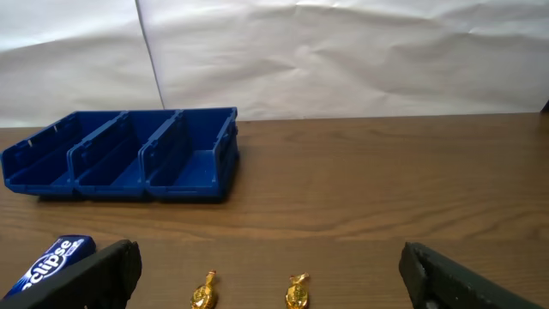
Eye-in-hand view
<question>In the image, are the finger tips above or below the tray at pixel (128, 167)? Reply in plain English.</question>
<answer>In the image, the finger tips are below the tray at pixel (128, 167).</answer>
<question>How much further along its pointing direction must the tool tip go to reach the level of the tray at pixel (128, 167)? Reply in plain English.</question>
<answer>327 mm ahead.</answer>
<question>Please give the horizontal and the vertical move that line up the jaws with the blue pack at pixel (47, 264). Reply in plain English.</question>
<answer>Just 225 mm to the left and 150 mm down.</answer>
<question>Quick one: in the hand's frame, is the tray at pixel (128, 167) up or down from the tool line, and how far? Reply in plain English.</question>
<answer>The up/down offset of the tray at pixel (128, 167) from the tool axis, in the end effector's frame, is 164 mm down.</answer>
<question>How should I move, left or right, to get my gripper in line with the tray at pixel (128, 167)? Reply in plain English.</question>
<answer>My answer: left.</answer>
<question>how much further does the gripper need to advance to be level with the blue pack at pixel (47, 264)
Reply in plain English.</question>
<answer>114 mm.</answer>
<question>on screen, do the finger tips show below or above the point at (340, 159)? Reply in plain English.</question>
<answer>The finger tips appear below the point at (340, 159) in the picture.</answer>
